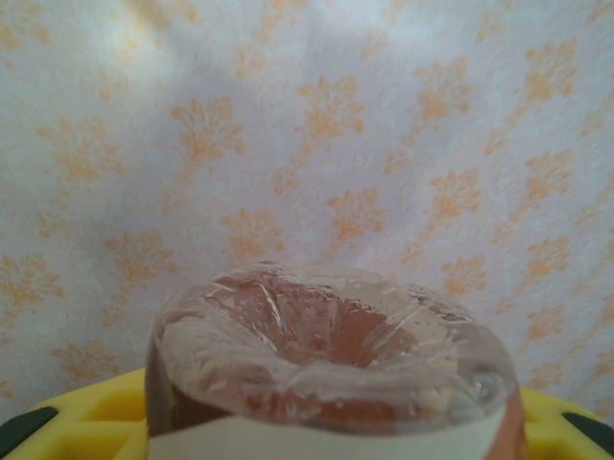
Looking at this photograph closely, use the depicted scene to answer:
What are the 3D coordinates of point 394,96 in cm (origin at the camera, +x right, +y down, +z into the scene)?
(7.3, -10.7, 29.8)

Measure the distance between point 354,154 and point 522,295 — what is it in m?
0.26

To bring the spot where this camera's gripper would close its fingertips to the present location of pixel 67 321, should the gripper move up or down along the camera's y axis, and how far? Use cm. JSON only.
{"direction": "down", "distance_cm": 4.4}

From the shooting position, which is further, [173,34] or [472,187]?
[472,187]

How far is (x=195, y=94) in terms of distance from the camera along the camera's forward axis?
0.27 meters

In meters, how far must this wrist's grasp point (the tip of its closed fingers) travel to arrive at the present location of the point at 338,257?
0.26

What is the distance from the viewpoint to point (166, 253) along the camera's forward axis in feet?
1.04

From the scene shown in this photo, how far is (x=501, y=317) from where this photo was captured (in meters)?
0.42

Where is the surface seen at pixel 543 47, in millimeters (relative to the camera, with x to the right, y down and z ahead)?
(196, -149, 304)

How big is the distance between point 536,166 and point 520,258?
9.8 cm

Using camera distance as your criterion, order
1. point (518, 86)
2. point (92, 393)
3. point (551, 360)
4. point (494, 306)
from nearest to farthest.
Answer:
point (92, 393) → point (518, 86) → point (494, 306) → point (551, 360)

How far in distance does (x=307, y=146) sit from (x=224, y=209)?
0.278 ft

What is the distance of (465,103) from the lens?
31.1 cm

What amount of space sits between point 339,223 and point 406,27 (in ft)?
0.53

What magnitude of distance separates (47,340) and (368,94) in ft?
1.13

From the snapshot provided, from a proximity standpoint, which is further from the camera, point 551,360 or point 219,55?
point 551,360

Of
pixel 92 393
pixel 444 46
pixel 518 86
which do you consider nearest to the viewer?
pixel 92 393

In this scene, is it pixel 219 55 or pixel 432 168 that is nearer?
pixel 219 55

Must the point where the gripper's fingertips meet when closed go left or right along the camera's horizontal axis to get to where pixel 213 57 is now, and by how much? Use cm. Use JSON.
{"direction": "left", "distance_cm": 6.4}

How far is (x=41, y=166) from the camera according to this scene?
0.27m

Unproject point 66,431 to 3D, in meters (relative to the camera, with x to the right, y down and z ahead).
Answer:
(-0.037, 0.031, 0.058)

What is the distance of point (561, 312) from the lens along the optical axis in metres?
0.43

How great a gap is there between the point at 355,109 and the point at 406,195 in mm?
90

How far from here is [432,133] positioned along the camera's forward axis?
316 mm

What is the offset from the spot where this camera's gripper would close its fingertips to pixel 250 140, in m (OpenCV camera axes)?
(-0.041, -0.105, 0.198)

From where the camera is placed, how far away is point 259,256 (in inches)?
13.16

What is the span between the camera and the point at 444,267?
1.238ft
